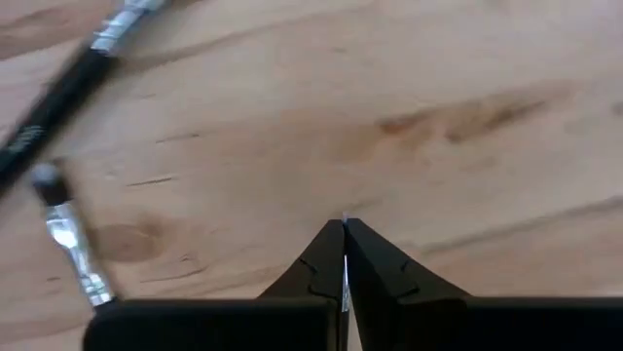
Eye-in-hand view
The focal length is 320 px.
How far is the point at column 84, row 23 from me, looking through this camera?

91 mm

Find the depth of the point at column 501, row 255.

113 mm

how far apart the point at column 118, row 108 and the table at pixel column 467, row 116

109 mm

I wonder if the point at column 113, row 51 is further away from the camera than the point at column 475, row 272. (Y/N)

N

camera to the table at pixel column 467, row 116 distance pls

96 mm

